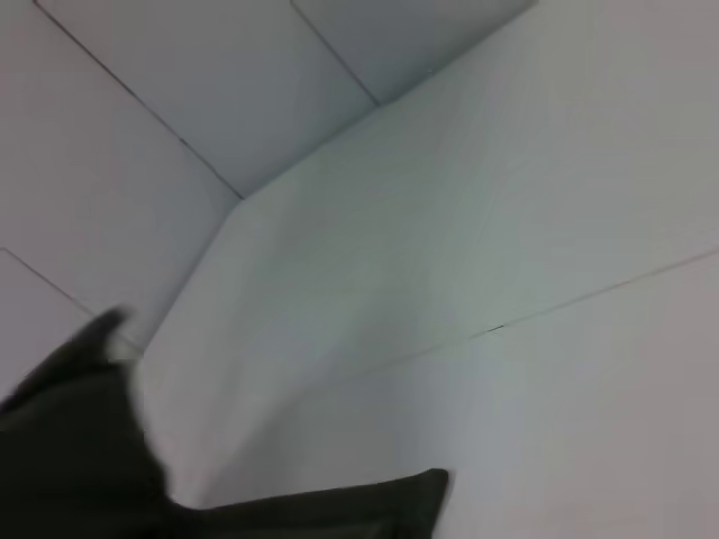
The extra depth of the spot at pixel [85, 116] over the spot at pixel [512, 147] is 475mm.
The extra depth of the spot at pixel [25, 87] over the spot at pixel [403, 261] is 410mm.
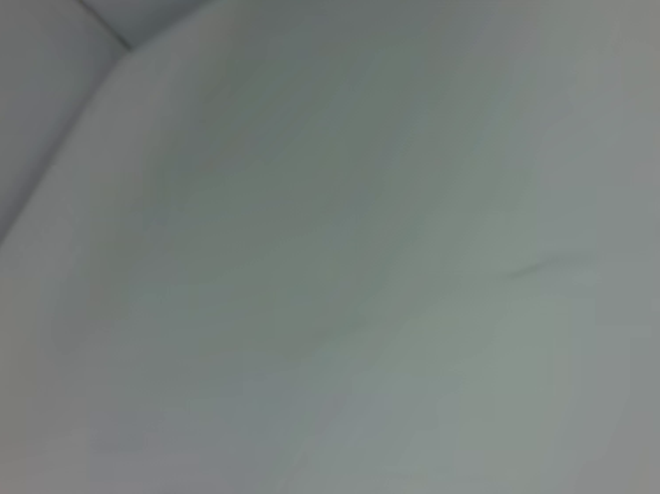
The extra depth of the spot at pixel [639, 30] over the spot at pixel [430, 428] is 103mm.
The extra depth of the spot at pixel [493, 48] over the spot at pixel [437, 336] is 160mm.
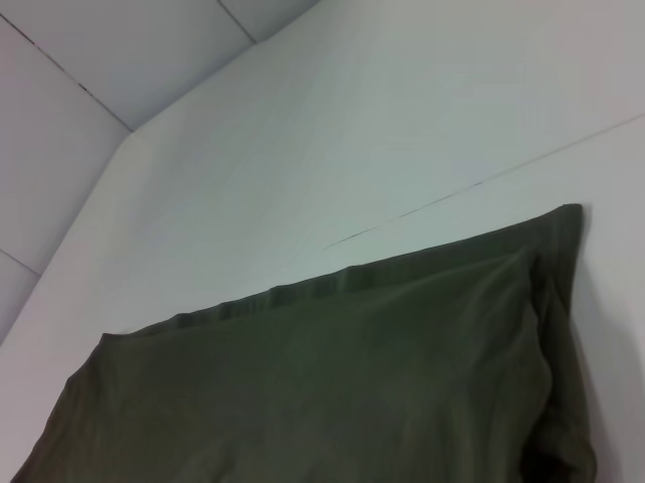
The extra depth of the spot at pixel [92, 121] over the spot at pixel [179, 403] is 721mm.
The extra depth of the spot at pixel [219, 103] over the spot at pixel [282, 178] is 339mm.
